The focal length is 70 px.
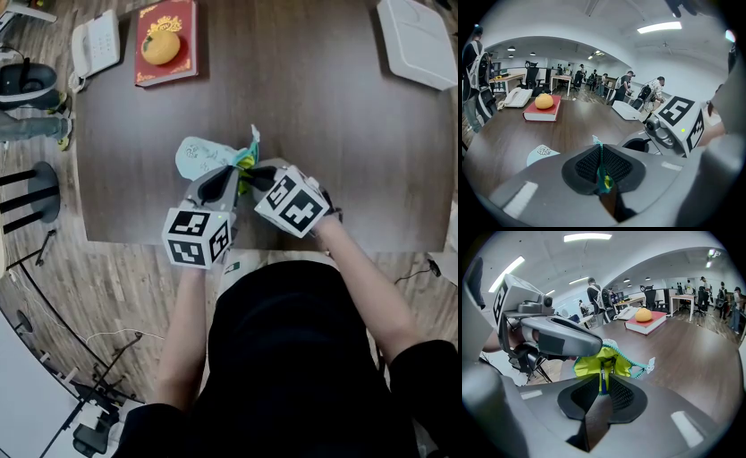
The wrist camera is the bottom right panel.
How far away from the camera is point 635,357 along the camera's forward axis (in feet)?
0.76

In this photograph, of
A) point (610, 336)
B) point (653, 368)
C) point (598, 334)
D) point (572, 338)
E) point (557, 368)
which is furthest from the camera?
point (557, 368)

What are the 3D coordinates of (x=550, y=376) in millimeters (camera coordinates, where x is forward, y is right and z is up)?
(1349, -1428, -912)

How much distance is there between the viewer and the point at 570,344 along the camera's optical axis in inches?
2.72

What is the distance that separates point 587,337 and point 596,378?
68 mm

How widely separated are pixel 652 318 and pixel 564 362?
59.3 centimetres

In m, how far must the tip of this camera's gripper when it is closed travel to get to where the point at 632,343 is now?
0.25

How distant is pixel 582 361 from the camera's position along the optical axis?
0.11 m

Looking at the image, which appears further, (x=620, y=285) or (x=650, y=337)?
(x=620, y=285)

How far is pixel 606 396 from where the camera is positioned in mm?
153

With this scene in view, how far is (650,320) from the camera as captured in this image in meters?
0.33

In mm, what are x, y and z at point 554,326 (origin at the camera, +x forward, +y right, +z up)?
(65, -57, 17)

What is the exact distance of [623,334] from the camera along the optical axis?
40.6cm

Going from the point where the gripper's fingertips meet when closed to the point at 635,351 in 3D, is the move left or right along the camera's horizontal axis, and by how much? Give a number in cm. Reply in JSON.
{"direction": "right", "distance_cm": 13.5}

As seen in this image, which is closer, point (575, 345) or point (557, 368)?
point (575, 345)

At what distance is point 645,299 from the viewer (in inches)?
83.04

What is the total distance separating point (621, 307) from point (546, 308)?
3486mm

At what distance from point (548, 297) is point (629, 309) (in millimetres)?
711

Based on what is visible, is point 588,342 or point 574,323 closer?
point 588,342

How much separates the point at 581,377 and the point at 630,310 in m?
0.73

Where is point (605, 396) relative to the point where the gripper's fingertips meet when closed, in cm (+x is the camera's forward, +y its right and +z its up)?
(4.8, 0.9, -10.0)

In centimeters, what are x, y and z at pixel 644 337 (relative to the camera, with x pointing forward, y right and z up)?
(31.1, 20.4, 2.3)

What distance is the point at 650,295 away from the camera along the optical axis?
5.339 feet

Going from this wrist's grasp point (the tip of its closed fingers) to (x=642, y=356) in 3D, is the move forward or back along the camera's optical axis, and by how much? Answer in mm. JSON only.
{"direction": "forward", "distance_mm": 117}

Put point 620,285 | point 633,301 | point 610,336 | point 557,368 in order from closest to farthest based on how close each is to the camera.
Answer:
point 610,336, point 557,368, point 633,301, point 620,285

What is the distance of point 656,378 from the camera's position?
143 mm

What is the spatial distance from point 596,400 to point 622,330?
40.5 cm
